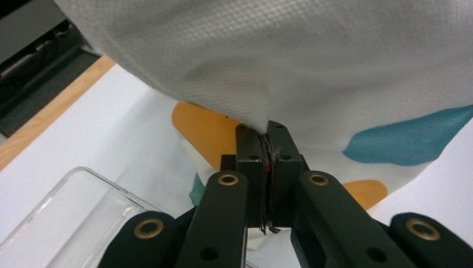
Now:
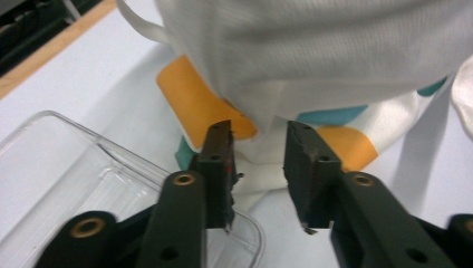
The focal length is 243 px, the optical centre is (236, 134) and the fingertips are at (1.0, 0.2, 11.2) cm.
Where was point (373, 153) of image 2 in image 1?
[383, 193]
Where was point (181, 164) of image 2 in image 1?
[194, 202]
